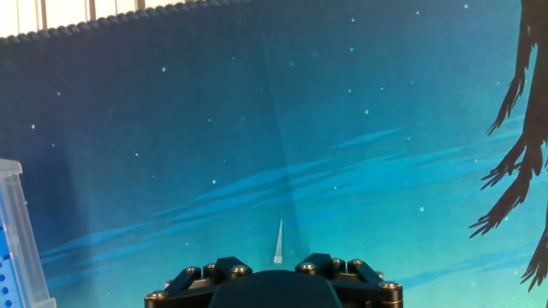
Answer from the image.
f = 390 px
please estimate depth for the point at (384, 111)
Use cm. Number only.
30.1

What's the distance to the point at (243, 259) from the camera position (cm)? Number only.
29.6

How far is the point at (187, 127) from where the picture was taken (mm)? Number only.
303

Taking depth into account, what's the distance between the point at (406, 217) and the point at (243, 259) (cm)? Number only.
12.9

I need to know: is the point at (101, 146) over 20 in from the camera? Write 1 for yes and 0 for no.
0

